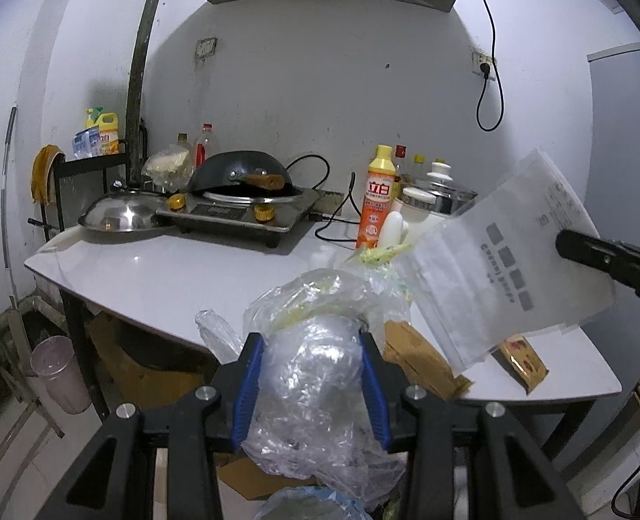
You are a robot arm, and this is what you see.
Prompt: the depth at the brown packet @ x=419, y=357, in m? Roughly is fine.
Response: 0.27 m

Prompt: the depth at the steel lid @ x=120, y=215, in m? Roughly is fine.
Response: 0.53 m

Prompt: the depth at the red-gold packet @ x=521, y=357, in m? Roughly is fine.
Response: 0.27 m

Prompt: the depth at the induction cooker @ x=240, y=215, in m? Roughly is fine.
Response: 0.53 m

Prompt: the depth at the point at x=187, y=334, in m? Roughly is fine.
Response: 0.29 m

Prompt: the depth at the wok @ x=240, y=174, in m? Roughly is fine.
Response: 0.62 m

